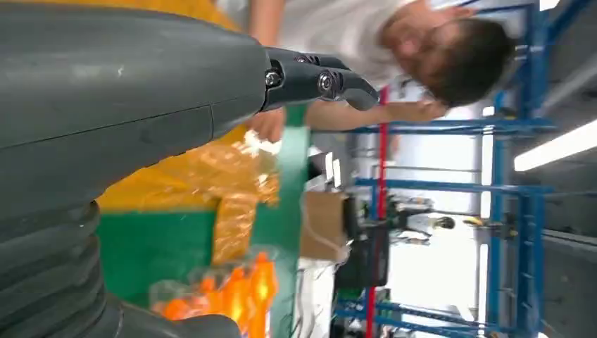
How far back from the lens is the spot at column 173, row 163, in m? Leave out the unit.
0.421

